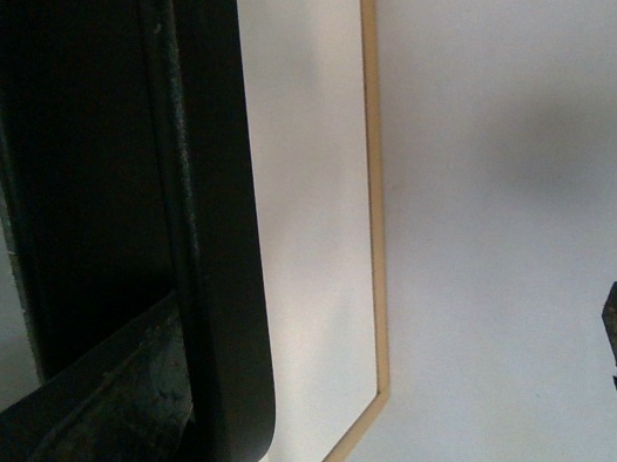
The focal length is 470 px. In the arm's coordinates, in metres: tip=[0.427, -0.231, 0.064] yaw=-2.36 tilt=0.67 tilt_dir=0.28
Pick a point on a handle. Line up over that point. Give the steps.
Handle: pixel (216, 213)
Spot straight below the gripper: (544, 204)
Offset right in the picture ≈ -0.017 m
Offset up in the picture ≈ 0.021 m
Picture right, in the arm's axes = (cos(yaw), sin(yaw)) = (cos(-2.36), sin(-2.36)) = (-0.710, -0.704)
Picture up, in the arm's axes = (-sin(yaw), cos(yaw)) = (0.704, -0.710)
Move = offset right * picture right + offset up * picture up = -0.017 * (-0.710, -0.704) + 0.021 * (0.704, -0.710) = (0.027, -0.003) m
New position = tip + move = (0.427, -0.231) + (0.027, -0.003) = (0.454, -0.234) m
Distance to move = sqrt(0.027^2 + (-0.003)^2) = 0.027 m
Lined up to begin with (within 0.02 m)? 0.027 >= 0.02, so no
